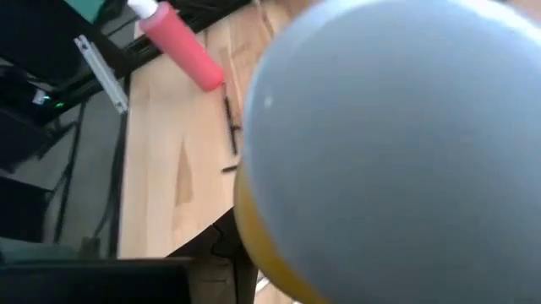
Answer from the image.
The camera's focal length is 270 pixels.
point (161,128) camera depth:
0.47 m
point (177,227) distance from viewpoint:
0.37 m
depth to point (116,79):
0.60 m
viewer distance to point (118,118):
0.53 m
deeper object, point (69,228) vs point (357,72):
point (69,228)
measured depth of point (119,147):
0.49 m
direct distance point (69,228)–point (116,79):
0.32 m
